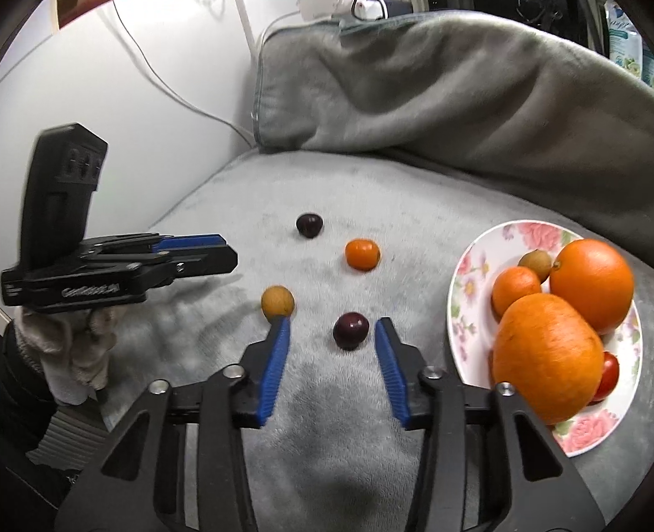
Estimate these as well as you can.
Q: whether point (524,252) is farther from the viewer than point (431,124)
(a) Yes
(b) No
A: b
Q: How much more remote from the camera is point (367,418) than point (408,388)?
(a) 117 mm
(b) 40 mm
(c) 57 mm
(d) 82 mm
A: c
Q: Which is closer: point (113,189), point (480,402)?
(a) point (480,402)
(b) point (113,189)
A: a
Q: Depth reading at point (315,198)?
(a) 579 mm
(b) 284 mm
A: b
